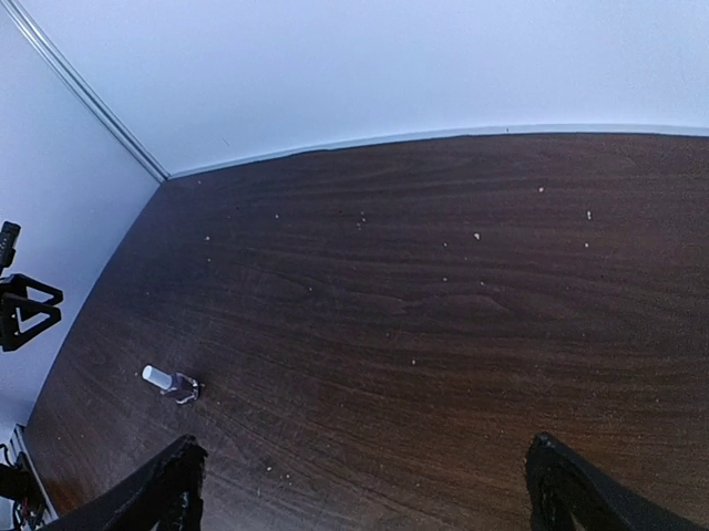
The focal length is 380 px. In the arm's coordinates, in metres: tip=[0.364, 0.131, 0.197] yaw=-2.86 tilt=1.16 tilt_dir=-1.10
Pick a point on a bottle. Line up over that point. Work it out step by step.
Bottle: at (181, 387)
Spot straight below the gripper: (474, 497)
Gap right in the picture ≈ -0.287 m
Gap up in the picture ≈ 0.117 m
Picture right, in the arm's axes = (cos(yaw), sin(yaw)) = (cos(-2.86), sin(-2.86)) = (-0.961, -0.278)
Picture up, in the arm's axes = (-sin(yaw), cos(yaw)) = (0.278, -0.961)
Move = gap right · picture right + gap up · picture up = -0.287 · (-0.961, -0.278) + 0.117 · (0.278, -0.961) = (0.308, -0.033) m
Goal = tip + move = (0.364, 0.131) + (0.308, -0.033) = (0.672, 0.098) m
Length of the move = √(0.308² + (-0.033)²) = 0.310 m
Lined up to begin with (within 0.02 m)? 0.310 ≥ 0.02, so no
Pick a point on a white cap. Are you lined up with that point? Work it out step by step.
White cap: at (153, 375)
Spot straight below the gripper: (474, 497)
Gap right in the picture ≈ -0.296 m
Gap up in the picture ≈ 0.118 m
Picture right, in the arm's axes = (cos(yaw), sin(yaw)) = (cos(-2.86), sin(-2.86)) = (-0.961, -0.278)
Picture up, in the arm's axes = (-sin(yaw), cos(yaw)) = (0.278, -0.961)
Move = gap right · picture right + gap up · picture up = -0.296 · (-0.961, -0.278) + 0.118 · (0.278, -0.961) = (0.317, -0.031) m
Goal = tip + move = (0.364, 0.131) + (0.317, -0.031) = (0.681, 0.100) m
Length of the move = √(0.317² + (-0.031)²) = 0.319 m
Lined up (within 0.02 m)? 0.319 ≥ 0.02, so no
